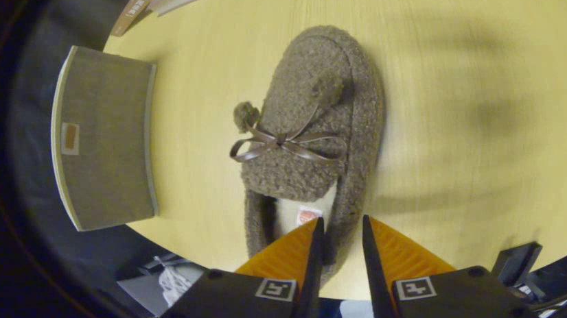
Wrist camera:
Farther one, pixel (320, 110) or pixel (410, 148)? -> pixel (410, 148)
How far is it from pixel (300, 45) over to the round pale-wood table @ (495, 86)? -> 7.7 inches
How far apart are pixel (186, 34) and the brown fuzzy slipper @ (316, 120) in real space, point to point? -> 12.3 inches
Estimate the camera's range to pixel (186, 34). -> 11.3 inches
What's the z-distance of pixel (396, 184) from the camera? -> 7.3 inches
